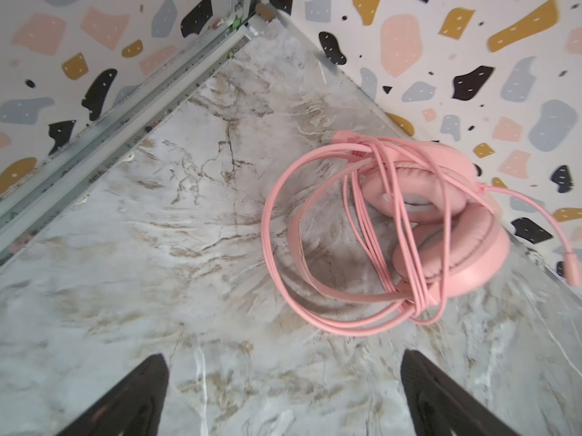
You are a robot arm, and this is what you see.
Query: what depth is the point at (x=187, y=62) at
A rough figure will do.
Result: about 0.31 m
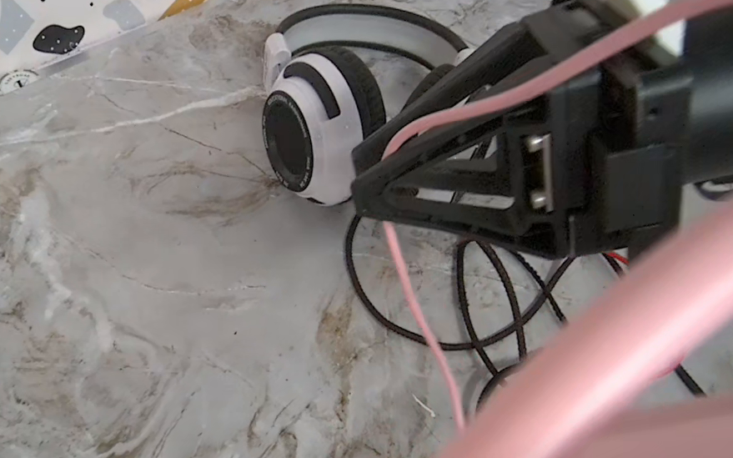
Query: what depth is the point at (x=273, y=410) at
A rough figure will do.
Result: about 0.34 m
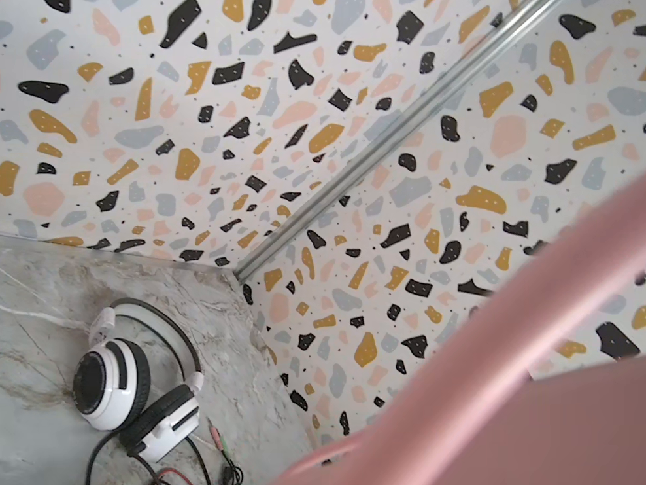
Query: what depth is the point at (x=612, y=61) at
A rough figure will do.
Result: about 0.78 m
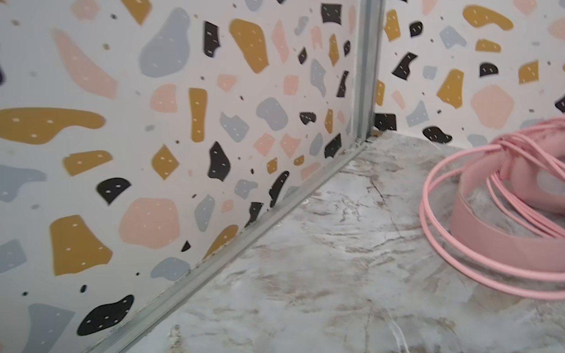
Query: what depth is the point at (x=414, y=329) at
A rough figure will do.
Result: about 0.21 m
